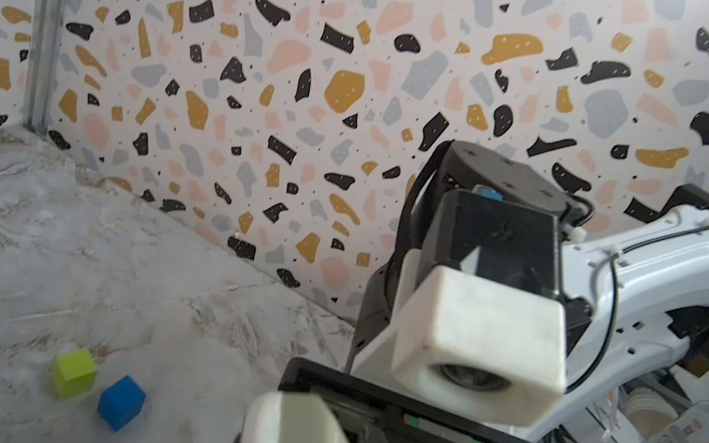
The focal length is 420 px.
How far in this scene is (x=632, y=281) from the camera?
0.321 meters

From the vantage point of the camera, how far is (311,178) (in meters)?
0.711

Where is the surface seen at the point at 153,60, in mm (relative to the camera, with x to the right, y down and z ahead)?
(-338, -251, 665)

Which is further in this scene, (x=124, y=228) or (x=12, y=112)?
(x=12, y=112)

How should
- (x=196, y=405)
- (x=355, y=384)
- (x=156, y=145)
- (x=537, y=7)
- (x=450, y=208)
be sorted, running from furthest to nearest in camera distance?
(x=156, y=145)
(x=537, y=7)
(x=196, y=405)
(x=355, y=384)
(x=450, y=208)

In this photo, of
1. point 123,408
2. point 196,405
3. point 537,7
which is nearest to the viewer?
point 123,408

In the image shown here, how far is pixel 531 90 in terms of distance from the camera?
2.093ft

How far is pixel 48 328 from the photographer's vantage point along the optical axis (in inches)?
16.86

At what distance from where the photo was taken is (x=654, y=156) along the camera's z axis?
2.128 ft

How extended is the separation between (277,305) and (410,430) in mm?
524

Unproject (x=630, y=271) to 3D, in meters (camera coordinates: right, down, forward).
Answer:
(0.190, 0.033, 0.326)

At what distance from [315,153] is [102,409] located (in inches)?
17.76

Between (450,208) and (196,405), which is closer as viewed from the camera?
(450,208)

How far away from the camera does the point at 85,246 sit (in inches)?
21.23

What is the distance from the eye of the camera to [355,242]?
2.423ft

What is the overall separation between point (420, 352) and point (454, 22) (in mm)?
606

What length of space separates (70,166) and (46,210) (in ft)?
0.416

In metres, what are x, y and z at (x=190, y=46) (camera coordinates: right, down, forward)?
(-0.269, -0.264, 0.653)

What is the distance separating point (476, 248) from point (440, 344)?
2.5cm

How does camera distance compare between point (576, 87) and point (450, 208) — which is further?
point (576, 87)

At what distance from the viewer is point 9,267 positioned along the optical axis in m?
0.456

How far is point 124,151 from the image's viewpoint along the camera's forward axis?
72.5 cm

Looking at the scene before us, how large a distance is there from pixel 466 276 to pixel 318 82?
601 mm
